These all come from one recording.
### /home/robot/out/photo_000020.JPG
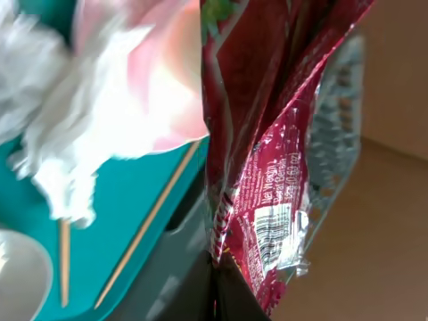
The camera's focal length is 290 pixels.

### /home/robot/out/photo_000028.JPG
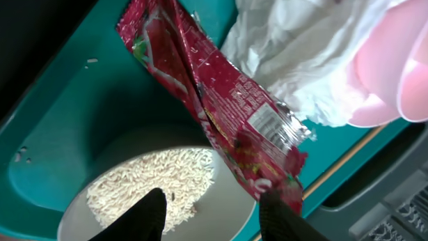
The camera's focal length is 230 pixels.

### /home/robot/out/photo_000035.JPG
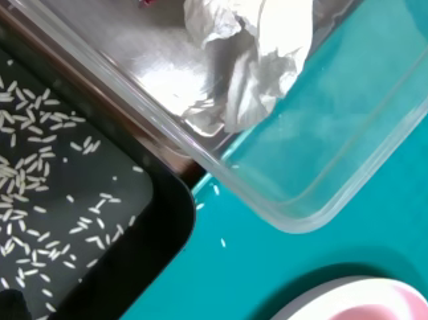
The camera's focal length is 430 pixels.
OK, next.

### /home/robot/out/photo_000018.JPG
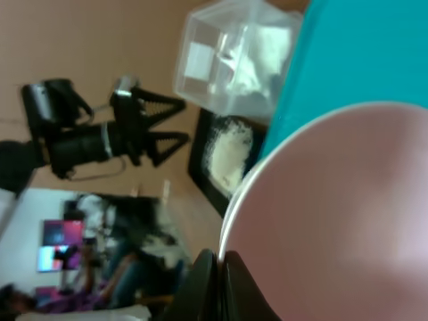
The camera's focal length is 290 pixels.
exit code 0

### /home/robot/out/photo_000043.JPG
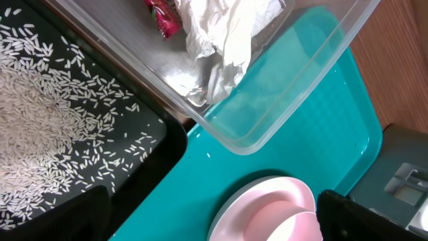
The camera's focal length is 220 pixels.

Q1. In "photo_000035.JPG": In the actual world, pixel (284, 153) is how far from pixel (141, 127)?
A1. 76mm

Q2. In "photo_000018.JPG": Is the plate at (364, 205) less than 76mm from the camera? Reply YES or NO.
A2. NO

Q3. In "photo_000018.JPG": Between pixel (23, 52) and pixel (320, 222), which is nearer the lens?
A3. pixel (320, 222)

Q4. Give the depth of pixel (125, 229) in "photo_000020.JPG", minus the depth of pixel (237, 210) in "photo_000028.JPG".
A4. 144mm

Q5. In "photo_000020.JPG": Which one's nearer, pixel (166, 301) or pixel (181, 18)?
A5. pixel (181, 18)

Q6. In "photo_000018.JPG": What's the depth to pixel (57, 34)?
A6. 720mm

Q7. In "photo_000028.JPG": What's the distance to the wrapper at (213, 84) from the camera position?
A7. 117mm

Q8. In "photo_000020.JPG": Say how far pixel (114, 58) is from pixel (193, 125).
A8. 95mm

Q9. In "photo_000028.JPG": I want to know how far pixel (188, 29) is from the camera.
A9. 116mm

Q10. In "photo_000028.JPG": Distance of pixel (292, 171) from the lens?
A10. 119mm

